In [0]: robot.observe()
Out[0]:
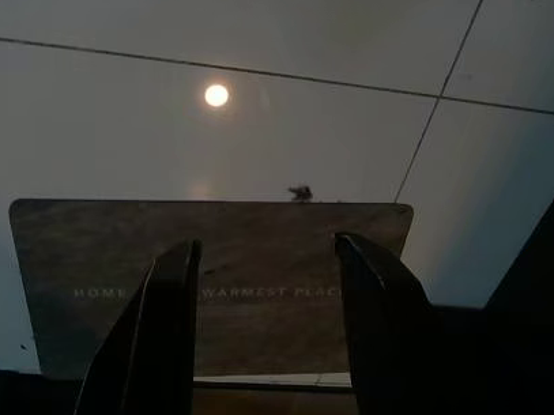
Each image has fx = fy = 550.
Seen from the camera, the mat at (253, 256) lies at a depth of 82.4 centimeters.
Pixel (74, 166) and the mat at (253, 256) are 29.3 centimeters apart.
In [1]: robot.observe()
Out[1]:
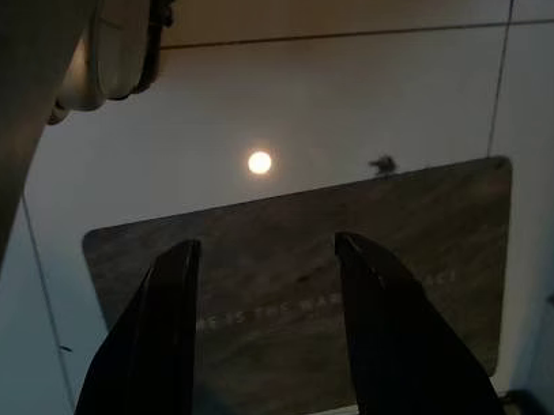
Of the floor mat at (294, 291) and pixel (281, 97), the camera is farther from the floor mat at (294, 291).
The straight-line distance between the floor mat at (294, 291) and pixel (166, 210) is 21.6 centimeters.
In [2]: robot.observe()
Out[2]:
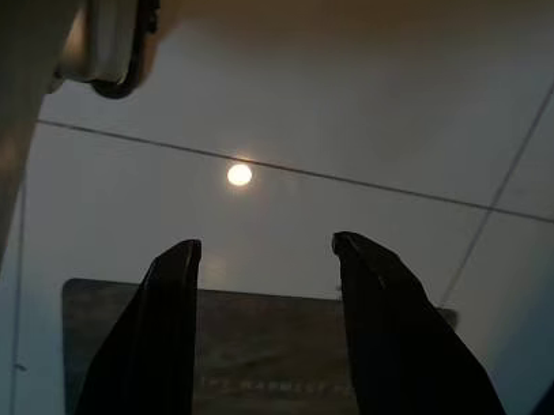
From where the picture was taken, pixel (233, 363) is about 83.6 centimeters away.
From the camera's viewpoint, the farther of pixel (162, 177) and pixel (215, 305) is pixel (215, 305).
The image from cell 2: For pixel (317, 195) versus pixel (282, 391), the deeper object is pixel (282, 391).
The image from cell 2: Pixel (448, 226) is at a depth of 74.1 centimeters.
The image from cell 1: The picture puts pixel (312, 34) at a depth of 61.4 centimeters.
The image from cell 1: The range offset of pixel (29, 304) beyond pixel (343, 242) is 60.4 centimeters.
